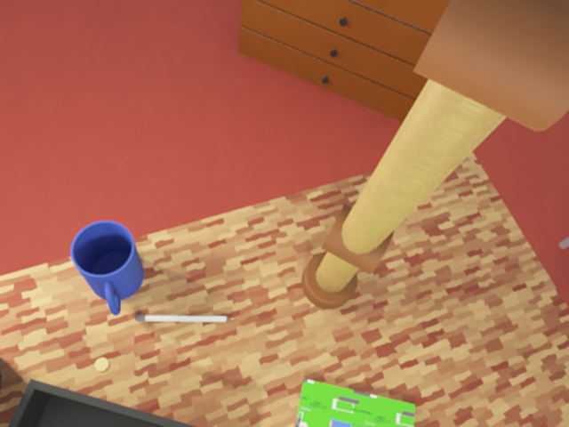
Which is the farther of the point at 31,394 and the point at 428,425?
the point at 428,425

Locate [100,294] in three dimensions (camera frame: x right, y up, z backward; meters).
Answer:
(-0.267, -0.118, -0.717)

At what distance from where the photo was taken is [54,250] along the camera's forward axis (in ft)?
5.283

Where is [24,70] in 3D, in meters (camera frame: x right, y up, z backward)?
(-1.004, 0.551, -1.904)

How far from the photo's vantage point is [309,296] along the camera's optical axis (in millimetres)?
763

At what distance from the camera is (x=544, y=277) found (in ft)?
2.807

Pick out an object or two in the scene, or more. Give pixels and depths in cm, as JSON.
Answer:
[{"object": "pencil", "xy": [182, 318], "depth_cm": 73.3}, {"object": "mug", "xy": [106, 257], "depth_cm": 76.3}]

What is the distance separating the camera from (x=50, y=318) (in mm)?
716

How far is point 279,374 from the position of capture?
72.5 cm

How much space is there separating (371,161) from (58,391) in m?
1.523

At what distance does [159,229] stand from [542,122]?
5.114 ft

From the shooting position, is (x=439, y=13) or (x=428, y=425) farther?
(x=439, y=13)

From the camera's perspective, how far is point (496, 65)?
0.737 ft

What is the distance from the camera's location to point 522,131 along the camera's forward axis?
82.96 inches

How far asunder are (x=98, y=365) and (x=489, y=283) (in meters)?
0.633

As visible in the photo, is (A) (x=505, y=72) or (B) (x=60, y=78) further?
(B) (x=60, y=78)

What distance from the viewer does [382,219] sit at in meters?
0.465

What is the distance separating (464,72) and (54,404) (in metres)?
0.670
